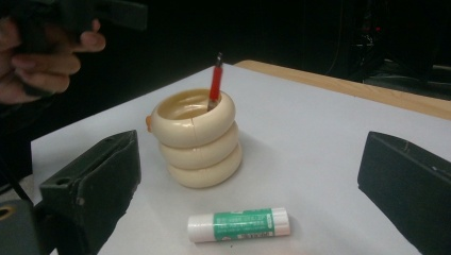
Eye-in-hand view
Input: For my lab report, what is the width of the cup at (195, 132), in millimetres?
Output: 95mm
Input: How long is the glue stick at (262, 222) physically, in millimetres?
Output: 95mm
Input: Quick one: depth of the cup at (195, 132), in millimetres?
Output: 239mm
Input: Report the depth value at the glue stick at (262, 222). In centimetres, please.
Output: 21.3cm
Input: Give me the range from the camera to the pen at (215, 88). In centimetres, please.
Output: 27.4cm
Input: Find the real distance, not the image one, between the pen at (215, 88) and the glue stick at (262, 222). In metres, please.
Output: 0.154m
